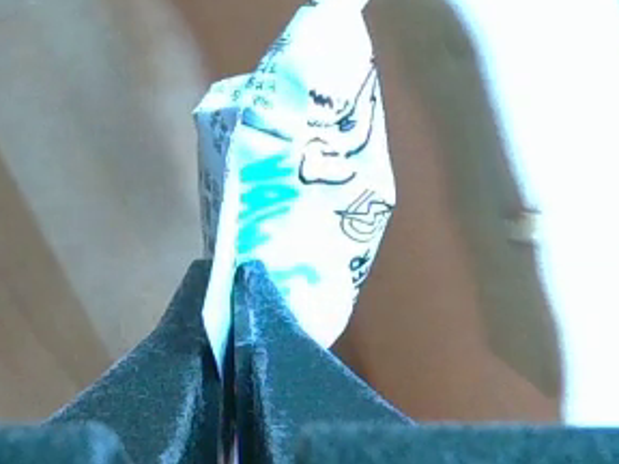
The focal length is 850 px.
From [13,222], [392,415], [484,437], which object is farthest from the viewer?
[13,222]

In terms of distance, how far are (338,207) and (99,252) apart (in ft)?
0.998

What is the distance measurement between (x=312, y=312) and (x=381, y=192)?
25mm

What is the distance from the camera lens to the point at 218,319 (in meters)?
0.114

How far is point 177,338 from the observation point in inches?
4.14

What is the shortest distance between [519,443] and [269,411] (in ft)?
0.163

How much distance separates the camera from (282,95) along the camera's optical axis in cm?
13.5

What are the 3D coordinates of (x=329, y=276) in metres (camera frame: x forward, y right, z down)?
(0.154, 0.003, 0.008)

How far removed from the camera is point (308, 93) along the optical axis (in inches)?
5.41

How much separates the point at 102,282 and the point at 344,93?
1.028ft

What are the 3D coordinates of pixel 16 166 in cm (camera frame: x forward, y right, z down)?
(40.5, -14.5, -3.2)

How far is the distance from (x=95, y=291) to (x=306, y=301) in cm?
29.4

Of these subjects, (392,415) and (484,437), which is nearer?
(484,437)

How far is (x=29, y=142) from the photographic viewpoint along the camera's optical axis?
41.2 centimetres

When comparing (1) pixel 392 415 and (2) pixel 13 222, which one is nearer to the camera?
(1) pixel 392 415

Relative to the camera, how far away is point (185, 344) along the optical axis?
0.103 meters

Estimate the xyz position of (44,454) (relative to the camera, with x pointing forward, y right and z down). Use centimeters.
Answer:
(3.4, -1.1, 0.9)

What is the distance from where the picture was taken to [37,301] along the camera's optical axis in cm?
40.1

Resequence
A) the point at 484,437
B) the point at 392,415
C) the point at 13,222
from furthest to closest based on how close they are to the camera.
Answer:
the point at 13,222 → the point at 392,415 → the point at 484,437

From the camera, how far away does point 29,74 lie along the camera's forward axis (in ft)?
1.373

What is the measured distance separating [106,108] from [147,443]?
0.397 m

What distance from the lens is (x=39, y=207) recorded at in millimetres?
411
